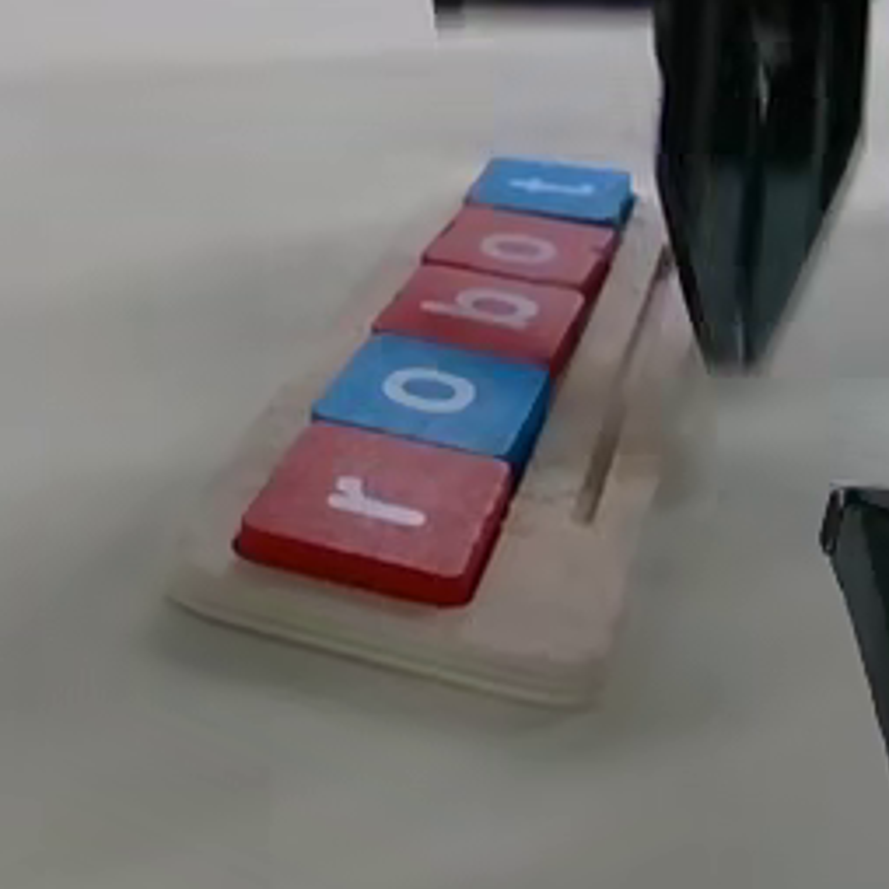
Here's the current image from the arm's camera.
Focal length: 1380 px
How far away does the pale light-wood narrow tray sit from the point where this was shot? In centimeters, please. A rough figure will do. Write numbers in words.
seventeen centimetres
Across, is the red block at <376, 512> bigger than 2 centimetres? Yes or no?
yes
